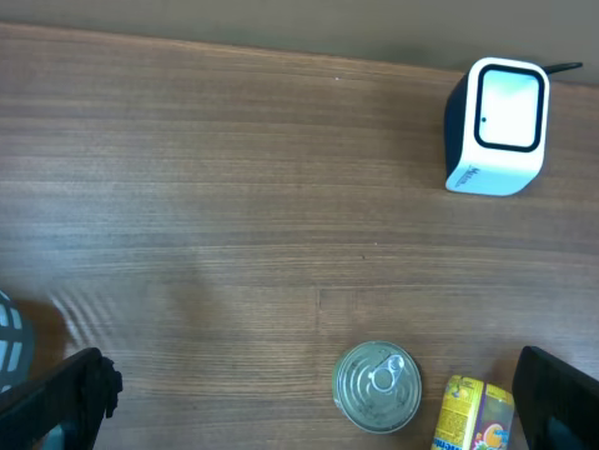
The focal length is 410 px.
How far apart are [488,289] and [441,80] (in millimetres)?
259

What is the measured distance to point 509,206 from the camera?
45.1cm

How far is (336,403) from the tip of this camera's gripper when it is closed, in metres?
0.29

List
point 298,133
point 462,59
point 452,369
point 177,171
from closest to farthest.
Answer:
point 452,369, point 177,171, point 298,133, point 462,59

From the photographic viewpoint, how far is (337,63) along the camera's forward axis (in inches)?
19.18

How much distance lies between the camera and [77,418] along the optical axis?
8.5cm

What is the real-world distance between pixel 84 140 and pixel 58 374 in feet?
1.33

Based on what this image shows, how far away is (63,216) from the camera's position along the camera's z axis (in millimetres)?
399

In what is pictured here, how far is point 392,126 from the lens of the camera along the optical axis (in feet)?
1.53

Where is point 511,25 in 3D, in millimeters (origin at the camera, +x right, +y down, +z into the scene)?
(240, -226, 448)

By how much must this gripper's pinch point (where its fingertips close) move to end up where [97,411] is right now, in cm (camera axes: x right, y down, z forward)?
(-4.8, 0.8, -0.3)

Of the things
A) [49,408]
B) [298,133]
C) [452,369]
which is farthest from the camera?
[298,133]

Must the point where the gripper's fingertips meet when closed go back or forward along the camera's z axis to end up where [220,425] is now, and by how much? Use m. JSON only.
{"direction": "forward", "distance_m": 0.261}

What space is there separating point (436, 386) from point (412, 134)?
274 mm

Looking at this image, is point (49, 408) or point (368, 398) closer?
point (49, 408)

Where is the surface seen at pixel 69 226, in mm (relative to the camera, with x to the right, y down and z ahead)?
(-223, 2, 397)

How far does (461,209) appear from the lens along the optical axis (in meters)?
0.44

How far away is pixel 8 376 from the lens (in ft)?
0.99

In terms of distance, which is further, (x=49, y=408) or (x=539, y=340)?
(x=539, y=340)

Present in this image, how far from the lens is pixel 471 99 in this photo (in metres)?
0.40

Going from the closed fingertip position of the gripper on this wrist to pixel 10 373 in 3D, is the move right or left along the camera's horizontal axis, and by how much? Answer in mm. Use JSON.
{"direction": "left", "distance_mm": 217}

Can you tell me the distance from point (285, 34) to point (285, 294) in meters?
0.30

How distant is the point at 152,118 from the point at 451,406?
1.338 ft

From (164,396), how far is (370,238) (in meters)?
0.25

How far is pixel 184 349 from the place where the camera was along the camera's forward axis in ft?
1.22

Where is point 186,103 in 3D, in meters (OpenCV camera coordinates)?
(-0.124, -0.134, 0.450)
